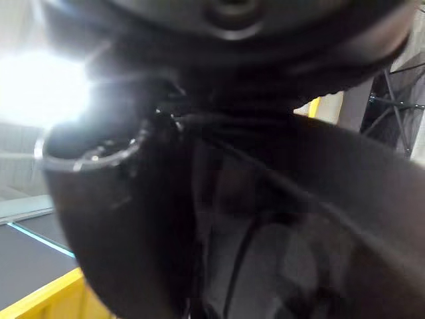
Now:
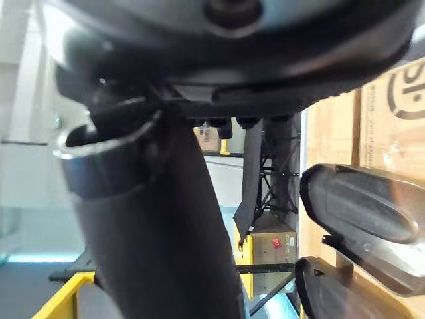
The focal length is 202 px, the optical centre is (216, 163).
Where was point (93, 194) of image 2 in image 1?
moved
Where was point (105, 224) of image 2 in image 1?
moved
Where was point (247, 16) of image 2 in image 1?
on the gripper
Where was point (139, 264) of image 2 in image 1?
moved
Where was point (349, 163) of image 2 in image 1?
out of view
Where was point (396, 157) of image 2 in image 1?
out of view
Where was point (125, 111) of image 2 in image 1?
moved
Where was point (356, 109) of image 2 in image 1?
out of view
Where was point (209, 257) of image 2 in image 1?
moved
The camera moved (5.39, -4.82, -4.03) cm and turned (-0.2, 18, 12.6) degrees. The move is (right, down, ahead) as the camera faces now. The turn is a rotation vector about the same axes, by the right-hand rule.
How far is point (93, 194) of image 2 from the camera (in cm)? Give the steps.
Same point in image 1: it moved, so can't triangulate
Depth by eye ≈ 5.5 cm
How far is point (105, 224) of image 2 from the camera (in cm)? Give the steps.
Same point in image 1: it moved, so can't triangulate
Depth by eye ≈ 5.7 cm
